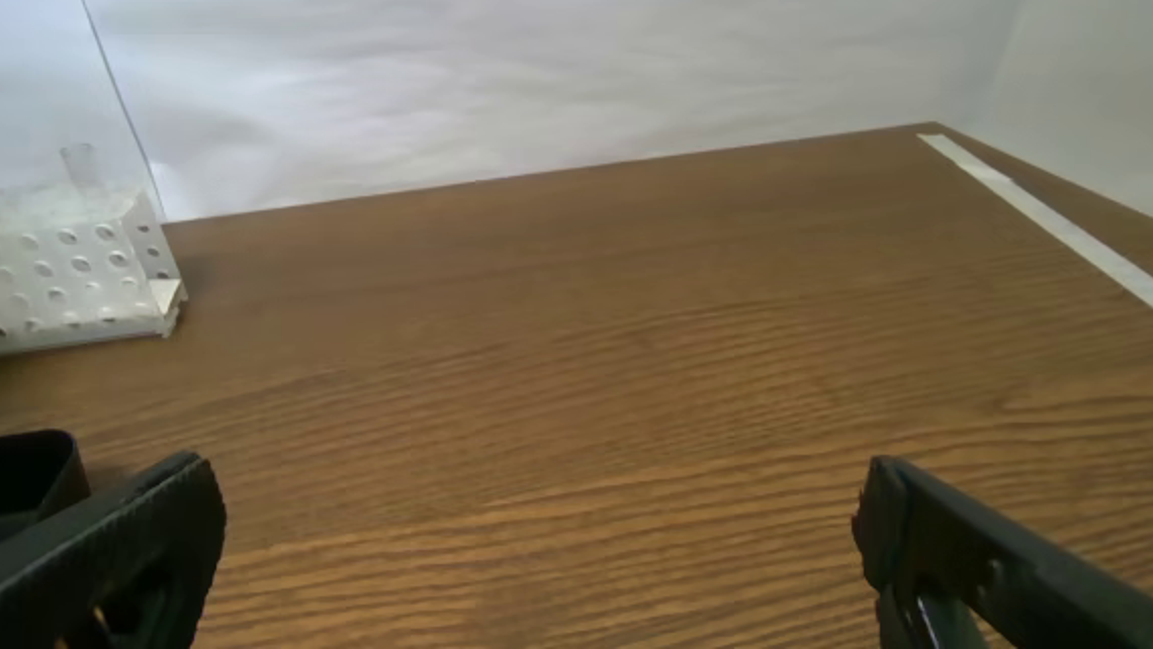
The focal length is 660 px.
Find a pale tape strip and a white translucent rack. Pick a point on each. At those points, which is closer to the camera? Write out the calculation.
Pale tape strip: at (1109, 261), depth ≈ 45.1 cm
White translucent rack: at (35, 267), depth ≈ 40.9 cm
Comparison: 40.9 < 45.1
Closer to the camera: white translucent rack
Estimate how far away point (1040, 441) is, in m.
0.32
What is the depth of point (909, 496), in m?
0.08
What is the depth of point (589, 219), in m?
0.55
